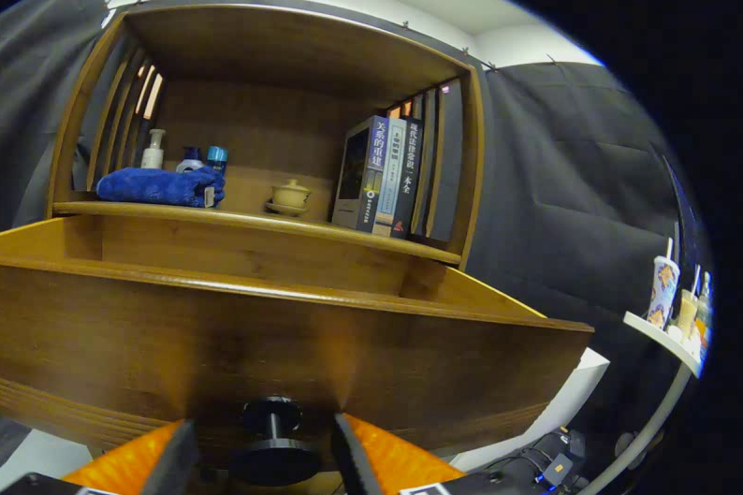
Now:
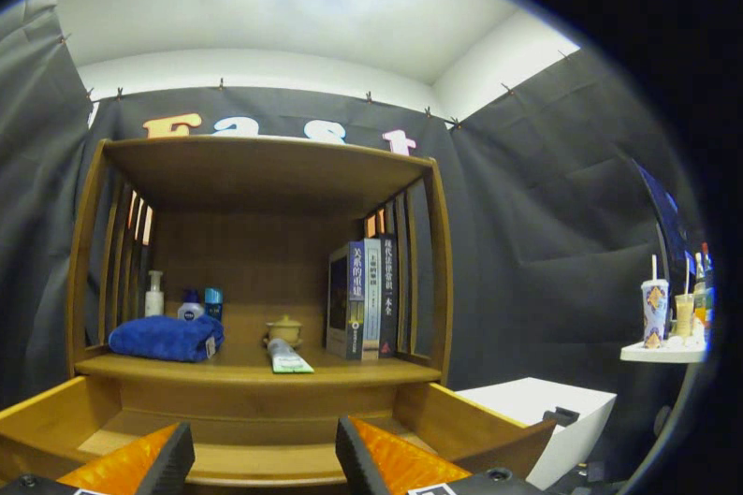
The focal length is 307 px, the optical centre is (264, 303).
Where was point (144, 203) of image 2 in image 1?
[155, 70]
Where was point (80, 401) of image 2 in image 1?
[53, 243]
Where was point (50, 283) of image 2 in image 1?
[43, 161]
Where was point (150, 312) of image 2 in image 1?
[146, 166]
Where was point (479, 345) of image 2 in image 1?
[479, 271]
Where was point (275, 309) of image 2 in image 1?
[282, 175]
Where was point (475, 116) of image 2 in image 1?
[514, 68]
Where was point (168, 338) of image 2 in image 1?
[164, 179]
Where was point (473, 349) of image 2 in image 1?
[473, 273]
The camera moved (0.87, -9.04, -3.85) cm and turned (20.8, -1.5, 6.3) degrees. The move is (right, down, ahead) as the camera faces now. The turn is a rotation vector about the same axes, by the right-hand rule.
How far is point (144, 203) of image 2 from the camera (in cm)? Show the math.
Same point in image 1: (155, 70)
Lens distortion: too large to triangulate
Depth ~ 67.2 cm
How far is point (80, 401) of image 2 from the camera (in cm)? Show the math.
Same point in image 1: (53, 243)
Lens distortion: too large to triangulate
Depth ~ 35.0 cm
